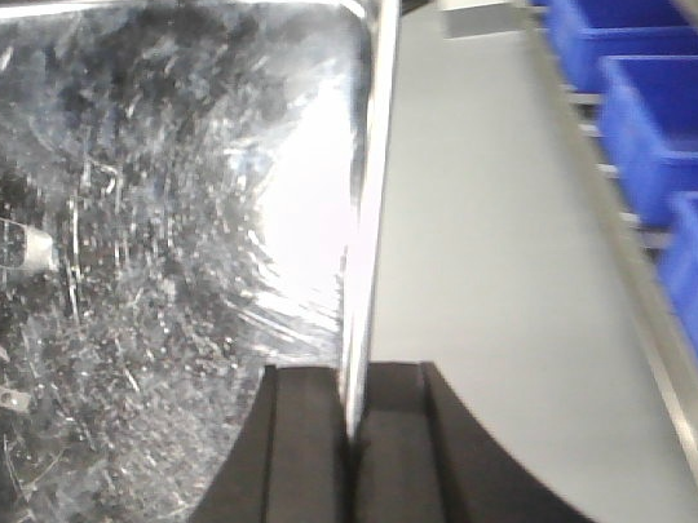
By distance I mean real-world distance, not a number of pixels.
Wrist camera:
dist point (203, 474) to point (565, 319): 1024 mm
sensor-to-point (44, 204) distance: 168 mm
point (277, 408) camera distance: 91 mm
